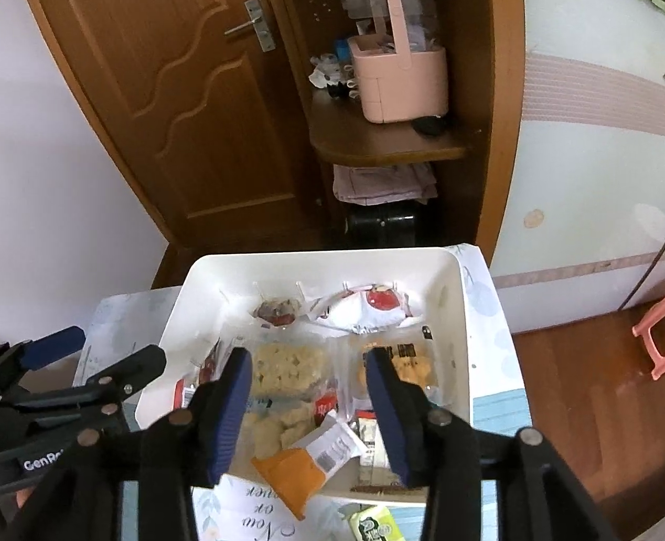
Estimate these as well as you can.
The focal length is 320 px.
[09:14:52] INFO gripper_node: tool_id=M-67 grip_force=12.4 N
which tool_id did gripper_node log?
M-67
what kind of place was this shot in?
It looks like a room in a home, with a wooden door, built-in shelves and a wood-look floor.
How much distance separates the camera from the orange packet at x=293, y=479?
I'd estimate 179 millimetres.
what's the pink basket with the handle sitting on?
a brown wooden shelf
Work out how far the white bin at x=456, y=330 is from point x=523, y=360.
roughly 860 millimetres
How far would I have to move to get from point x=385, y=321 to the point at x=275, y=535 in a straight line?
251 millimetres or so.
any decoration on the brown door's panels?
Yes, the panels have raised moulding with wavy, curved edges.
